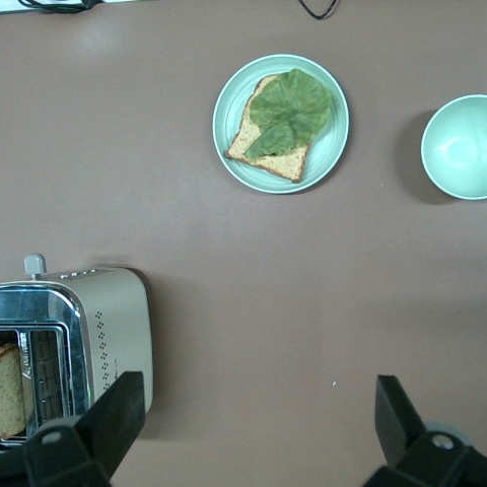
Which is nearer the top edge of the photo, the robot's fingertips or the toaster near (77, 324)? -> The toaster near (77, 324) is nearer the top of the photo than the robot's fingertips.
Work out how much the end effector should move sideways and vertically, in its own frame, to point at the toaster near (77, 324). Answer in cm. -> You'd move 23.5 centimetres to the left and 5.4 centimetres down.
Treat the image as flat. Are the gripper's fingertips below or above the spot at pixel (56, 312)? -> In the image, the gripper's fingertips are below the spot at pixel (56, 312).
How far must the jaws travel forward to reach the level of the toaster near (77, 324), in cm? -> 29.3 centimetres forward.
